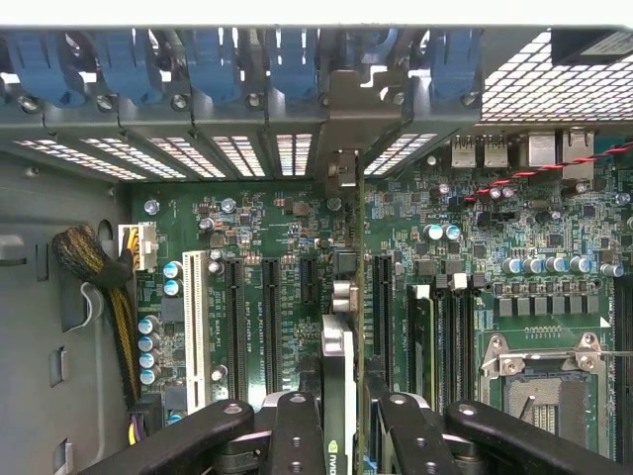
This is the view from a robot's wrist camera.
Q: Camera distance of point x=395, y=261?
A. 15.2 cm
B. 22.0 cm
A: B. 22.0 cm
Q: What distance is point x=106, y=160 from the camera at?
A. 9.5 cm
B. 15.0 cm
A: B. 15.0 cm
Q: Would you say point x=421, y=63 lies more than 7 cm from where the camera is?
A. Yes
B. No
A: A. Yes
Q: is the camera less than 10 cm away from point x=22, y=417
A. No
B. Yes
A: A. No
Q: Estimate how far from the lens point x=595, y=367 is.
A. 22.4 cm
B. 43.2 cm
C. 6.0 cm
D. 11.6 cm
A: A. 22.4 cm
